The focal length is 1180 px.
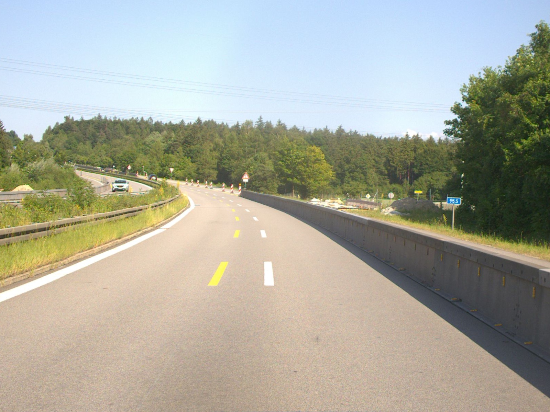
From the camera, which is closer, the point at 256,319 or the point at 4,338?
the point at 4,338

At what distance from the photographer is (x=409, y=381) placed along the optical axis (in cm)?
924

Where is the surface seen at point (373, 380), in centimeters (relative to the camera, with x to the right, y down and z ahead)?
(78, 139, 939)

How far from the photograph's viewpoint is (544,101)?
46.8 metres

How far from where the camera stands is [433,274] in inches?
748

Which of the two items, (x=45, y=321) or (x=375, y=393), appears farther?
(x=45, y=321)

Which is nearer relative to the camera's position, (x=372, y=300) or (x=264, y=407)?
(x=264, y=407)

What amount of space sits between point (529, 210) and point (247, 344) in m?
44.3

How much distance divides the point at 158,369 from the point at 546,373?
3.22 meters

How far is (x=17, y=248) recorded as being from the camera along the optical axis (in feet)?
65.8

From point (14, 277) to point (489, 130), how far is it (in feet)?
162

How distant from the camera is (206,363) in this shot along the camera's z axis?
10.2 meters

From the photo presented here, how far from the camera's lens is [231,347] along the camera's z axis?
11203 millimetres

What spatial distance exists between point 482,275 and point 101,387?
268 inches

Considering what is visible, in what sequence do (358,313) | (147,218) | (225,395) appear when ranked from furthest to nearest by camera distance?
(147,218) → (358,313) → (225,395)

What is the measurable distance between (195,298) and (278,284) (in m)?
2.59

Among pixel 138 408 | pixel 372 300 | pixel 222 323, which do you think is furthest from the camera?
pixel 372 300

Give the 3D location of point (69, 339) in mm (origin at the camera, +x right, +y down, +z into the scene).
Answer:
(-2044, 1328, 11782)

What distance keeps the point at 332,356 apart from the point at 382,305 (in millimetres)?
4767

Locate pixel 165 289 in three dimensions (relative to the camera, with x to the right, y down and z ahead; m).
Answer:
(-1.61, 1.23, 17.41)

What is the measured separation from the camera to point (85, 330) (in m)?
12.5

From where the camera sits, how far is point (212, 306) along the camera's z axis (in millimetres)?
15157

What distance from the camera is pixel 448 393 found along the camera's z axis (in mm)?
8843
